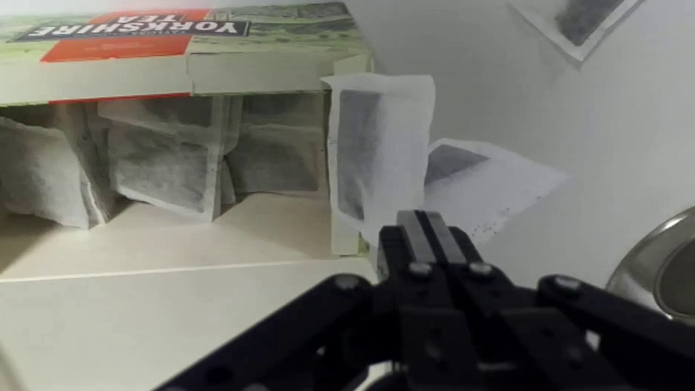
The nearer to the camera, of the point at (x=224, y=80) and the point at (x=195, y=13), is the point at (x=224, y=80).
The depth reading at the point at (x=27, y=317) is 32.3 centimetres.
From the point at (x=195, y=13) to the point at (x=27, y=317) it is 21.0 centimetres.
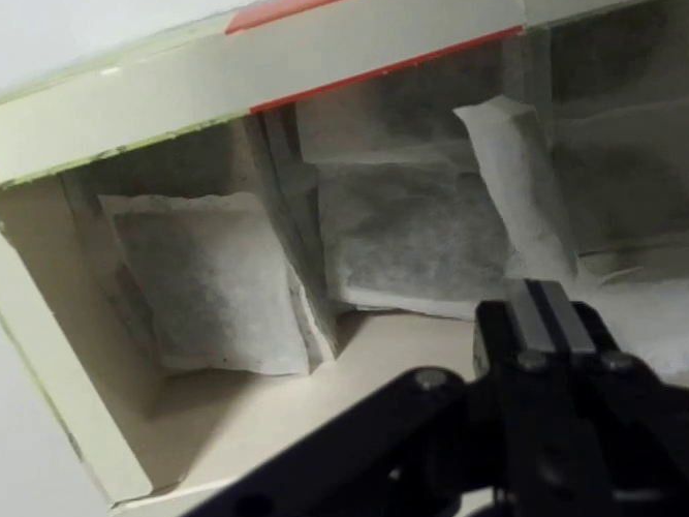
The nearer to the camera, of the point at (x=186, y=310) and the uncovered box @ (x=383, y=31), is the uncovered box @ (x=383, y=31).
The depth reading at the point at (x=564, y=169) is 26.0 centimetres.
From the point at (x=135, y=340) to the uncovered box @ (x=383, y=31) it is 16.2 centimetres.
